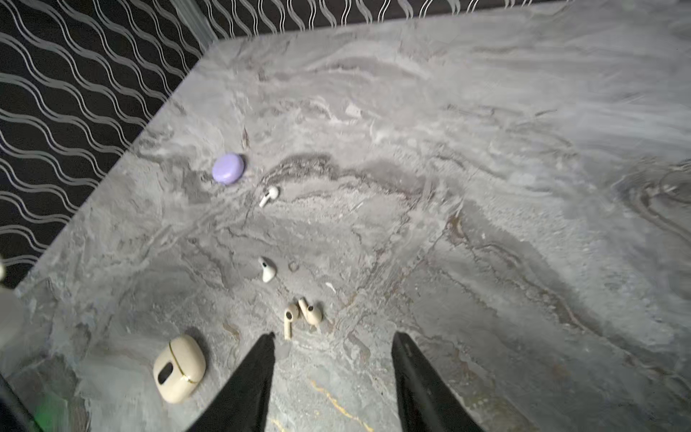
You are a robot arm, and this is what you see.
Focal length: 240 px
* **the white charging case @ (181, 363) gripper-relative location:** left 0.147 m, then down 0.146 m, then forward 0.088 m
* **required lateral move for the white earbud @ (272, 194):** left
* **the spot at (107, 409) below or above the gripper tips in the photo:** below
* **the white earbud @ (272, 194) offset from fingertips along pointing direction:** 0.239 m
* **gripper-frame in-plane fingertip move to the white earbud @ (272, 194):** left 0.078 m, then down 0.041 m
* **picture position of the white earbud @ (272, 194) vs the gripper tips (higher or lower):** higher
